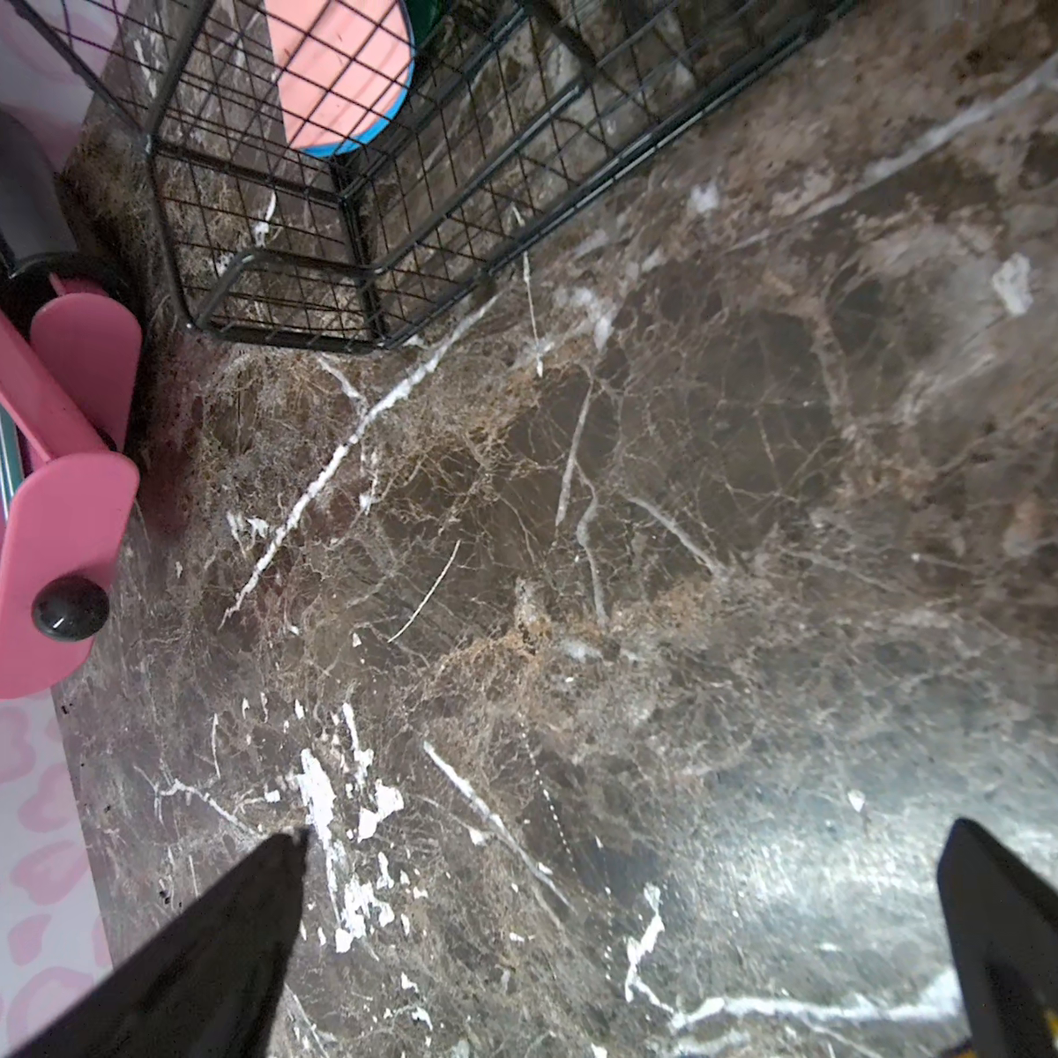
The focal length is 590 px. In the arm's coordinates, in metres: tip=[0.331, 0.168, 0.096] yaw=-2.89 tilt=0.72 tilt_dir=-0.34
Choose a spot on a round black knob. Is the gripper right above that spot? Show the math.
Round black knob: pixel (70, 611)
Spot straight below the gripper: (791, 707)
Offset right in the image ≈ -0.344 m
Offset up in the image ≈ -0.008 m, after correcting for the viewing angle (in raw pixels, the point is above the landing spot)
Image right, in the arm's axes = (cos(yaw), sin(yaw)) = (cos(-2.89), sin(-2.89)) = (-0.969, -0.249)
Image up, in the arm's axes = (-sin(yaw), cos(yaw)) = (0.249, -0.969)
Move = offset right × image right + offset up × image up = -0.344 × (-0.969, -0.249) + (-0.008) × (0.249, -0.969) = (0.331, 0.093) m
Target = tip + move = (0.331, 0.168) + (0.331, 0.093) = (0.662, 0.261) m
Distance to move = √(0.331² + 0.093²) = 0.344 m
Lined up (within 0.02 m)? 0.344 ≥ 0.02, so no
